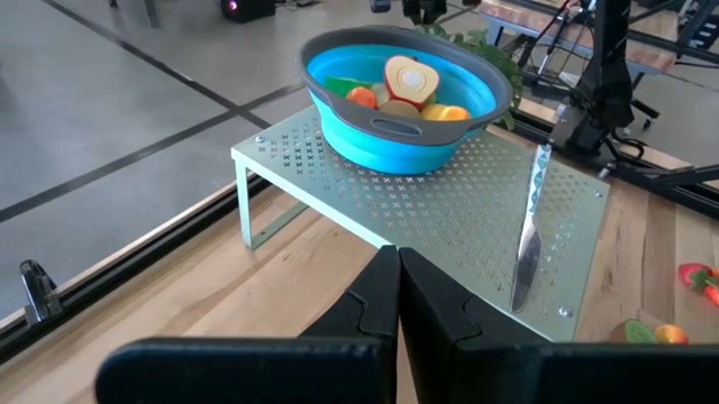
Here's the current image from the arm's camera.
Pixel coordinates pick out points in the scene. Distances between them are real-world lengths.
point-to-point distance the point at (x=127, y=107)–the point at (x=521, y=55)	2.61 m.
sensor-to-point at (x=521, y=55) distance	2.59 m.
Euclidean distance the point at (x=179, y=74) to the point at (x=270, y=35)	1.01 m.
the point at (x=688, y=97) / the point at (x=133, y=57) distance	4.58 m.
